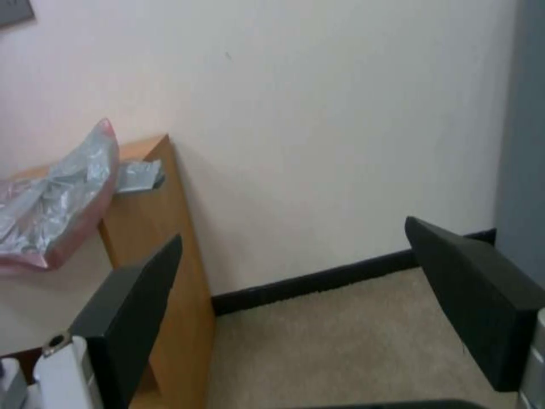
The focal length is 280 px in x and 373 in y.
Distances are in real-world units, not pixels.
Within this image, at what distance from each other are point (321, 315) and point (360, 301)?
4.67 inches

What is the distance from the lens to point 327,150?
702mm

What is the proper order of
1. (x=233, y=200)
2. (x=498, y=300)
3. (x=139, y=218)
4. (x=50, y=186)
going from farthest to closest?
(x=233, y=200), (x=139, y=218), (x=50, y=186), (x=498, y=300)

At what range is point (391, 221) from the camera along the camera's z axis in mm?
775

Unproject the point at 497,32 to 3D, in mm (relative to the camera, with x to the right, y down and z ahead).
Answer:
(503, -295, 619)

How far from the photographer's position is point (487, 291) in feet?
0.264

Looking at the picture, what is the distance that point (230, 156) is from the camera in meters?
0.703

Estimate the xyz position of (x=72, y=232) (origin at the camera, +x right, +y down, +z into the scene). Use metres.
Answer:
(-0.259, 0.025, 0.353)

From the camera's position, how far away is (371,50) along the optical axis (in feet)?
2.059

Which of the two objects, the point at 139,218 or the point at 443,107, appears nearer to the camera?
the point at 139,218

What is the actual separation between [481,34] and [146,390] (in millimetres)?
961

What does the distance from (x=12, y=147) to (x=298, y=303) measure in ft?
2.640

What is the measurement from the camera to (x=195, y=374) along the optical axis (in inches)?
25.17

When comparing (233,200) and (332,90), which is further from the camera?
(233,200)

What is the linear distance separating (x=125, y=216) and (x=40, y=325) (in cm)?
19.0

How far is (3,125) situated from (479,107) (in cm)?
115.5

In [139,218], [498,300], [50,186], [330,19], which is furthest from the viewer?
[330,19]

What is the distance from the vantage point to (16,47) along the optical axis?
60.6cm

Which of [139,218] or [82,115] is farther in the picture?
[82,115]

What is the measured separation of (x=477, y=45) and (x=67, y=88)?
0.948 meters

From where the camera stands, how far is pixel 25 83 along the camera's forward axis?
2.070 ft

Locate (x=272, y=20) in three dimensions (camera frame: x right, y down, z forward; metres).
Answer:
(-0.002, -0.306, 0.604)

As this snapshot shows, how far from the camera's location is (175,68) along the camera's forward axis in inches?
24.85
